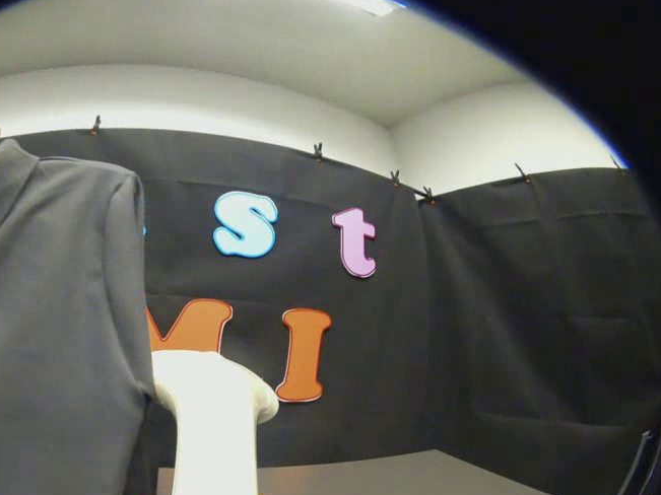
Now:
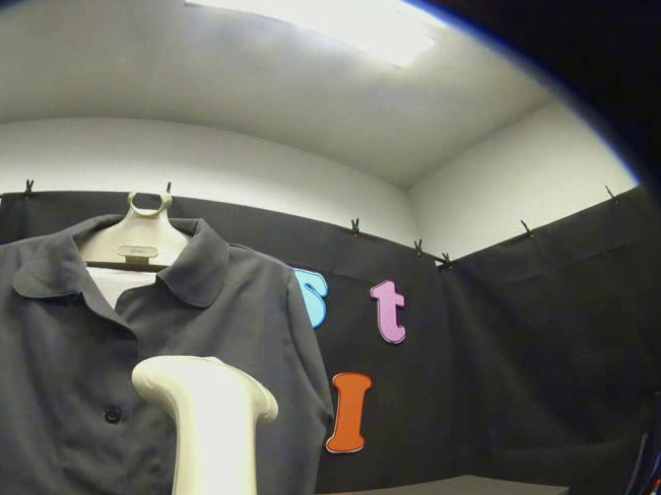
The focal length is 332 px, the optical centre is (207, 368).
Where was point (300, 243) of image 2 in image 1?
[246, 167]
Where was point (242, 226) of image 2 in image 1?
[175, 151]
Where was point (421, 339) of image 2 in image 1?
[395, 274]
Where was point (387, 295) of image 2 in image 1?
[353, 224]
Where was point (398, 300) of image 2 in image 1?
[367, 230]
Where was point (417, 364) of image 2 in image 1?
[389, 303]
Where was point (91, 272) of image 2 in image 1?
out of view
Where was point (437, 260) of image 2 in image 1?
[417, 193]
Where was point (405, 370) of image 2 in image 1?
[374, 309]
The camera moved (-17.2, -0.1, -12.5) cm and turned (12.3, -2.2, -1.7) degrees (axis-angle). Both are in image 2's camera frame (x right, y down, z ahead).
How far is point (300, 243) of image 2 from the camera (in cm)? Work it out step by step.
Same point in image 1: (246, 167)
Lens distortion: too large to triangulate
Depth ≈ 117.8 cm
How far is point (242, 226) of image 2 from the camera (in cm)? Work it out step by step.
Same point in image 1: (175, 151)
Lens distortion: too large to triangulate
Depth ≈ 115.4 cm
